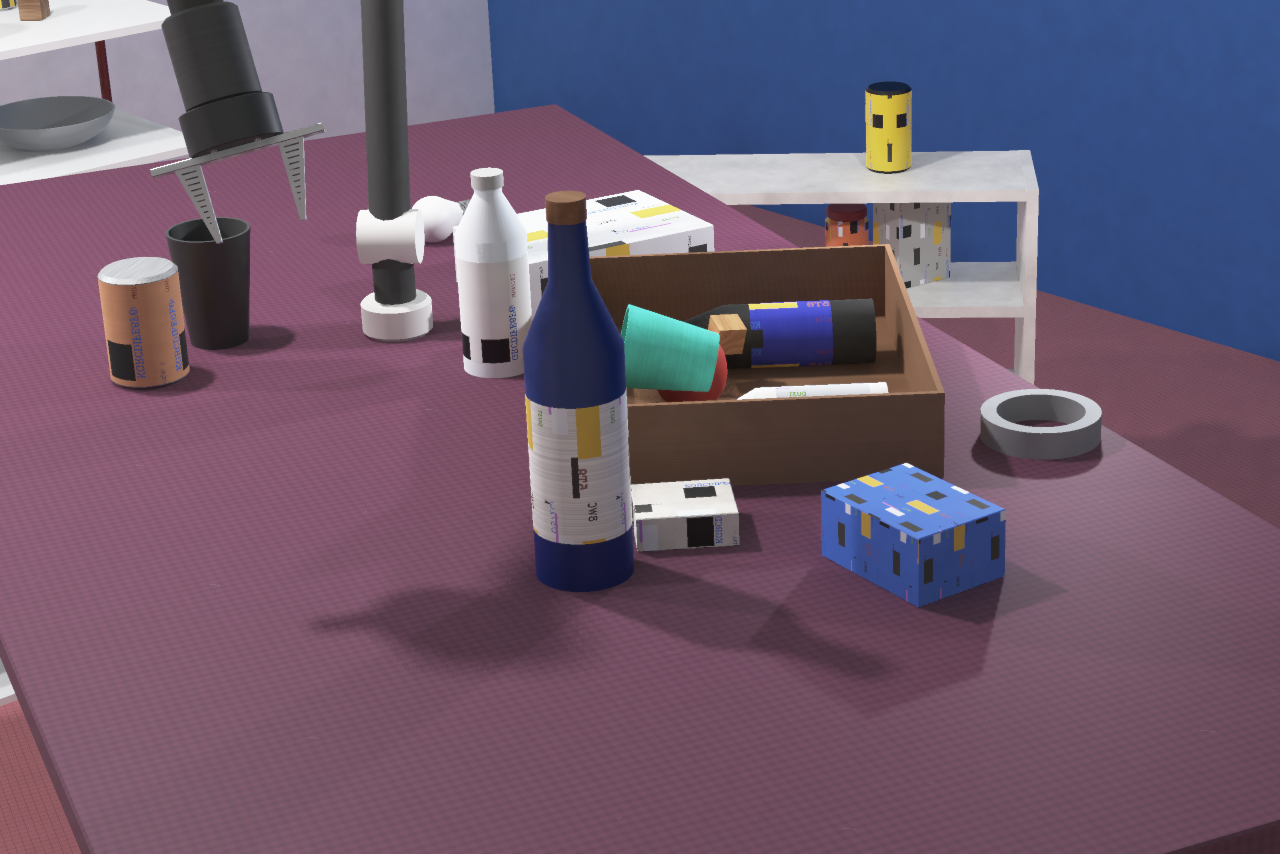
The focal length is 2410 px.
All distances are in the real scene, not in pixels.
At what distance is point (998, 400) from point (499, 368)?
18.63 inches

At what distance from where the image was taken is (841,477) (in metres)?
2.003

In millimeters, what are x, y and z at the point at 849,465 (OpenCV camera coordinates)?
(174, 32, 1999)

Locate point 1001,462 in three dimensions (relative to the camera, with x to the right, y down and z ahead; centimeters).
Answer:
(30.4, 3.0, 202.7)

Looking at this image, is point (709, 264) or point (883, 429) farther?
point (709, 264)

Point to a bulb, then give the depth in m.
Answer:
[440, 216], 2.628 m

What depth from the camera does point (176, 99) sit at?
5.873 metres

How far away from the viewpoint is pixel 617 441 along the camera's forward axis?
5.898ft

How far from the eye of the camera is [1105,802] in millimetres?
1519

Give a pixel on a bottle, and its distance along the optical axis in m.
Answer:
(577, 418), 1.775 m

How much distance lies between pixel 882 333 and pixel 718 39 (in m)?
3.496

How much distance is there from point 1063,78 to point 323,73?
2.068 meters

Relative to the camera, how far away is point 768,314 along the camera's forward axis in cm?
221.8

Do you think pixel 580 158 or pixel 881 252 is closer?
pixel 881 252

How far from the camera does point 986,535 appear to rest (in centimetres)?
179.9

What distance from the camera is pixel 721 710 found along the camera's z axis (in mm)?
1649

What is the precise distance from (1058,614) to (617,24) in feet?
14.441

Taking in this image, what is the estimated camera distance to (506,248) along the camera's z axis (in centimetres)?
221.5

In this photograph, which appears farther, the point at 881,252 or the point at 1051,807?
the point at 881,252
